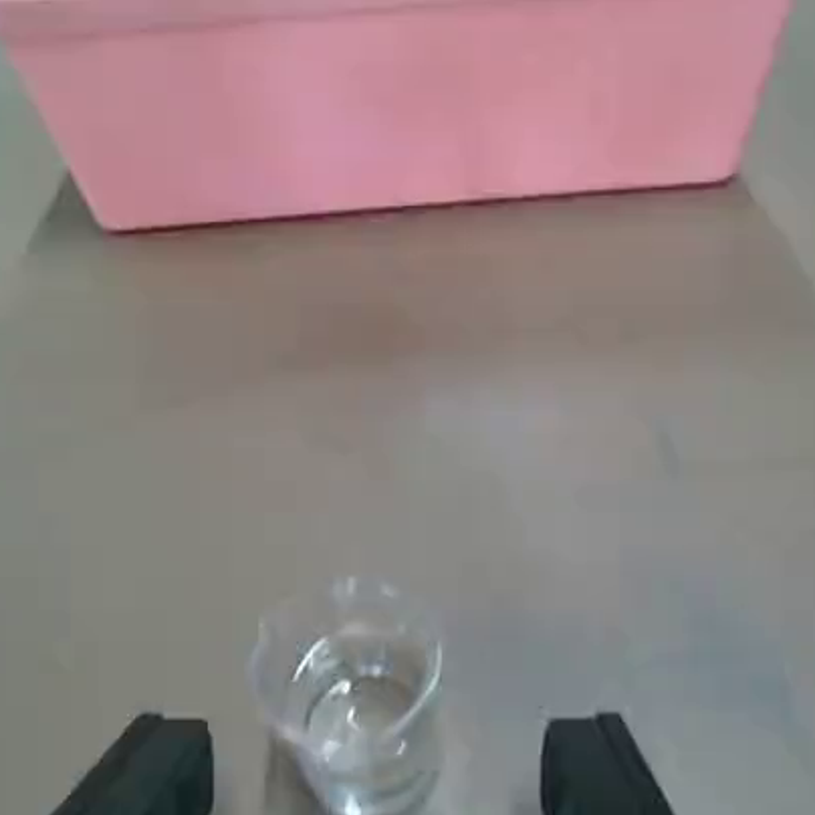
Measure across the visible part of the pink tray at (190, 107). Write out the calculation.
True size ~ 29.9 cm
Opposite edges: (41, 112), (753, 112)
Size in pixels = 753 - 41 = 712 px
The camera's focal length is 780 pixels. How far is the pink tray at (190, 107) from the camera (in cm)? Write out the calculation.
Distance from the camera = focal length * true size / size in pixels = 780 * 29.9 / 712 = 32.8 cm
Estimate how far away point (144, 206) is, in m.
0.35
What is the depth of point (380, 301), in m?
0.32
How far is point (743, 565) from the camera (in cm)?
22.3
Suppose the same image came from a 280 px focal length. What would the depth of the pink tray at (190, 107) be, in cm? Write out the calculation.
Distance from the camera = focal length * true size / size in pixels = 280 * 29.9 / 712 = 11.8 cm
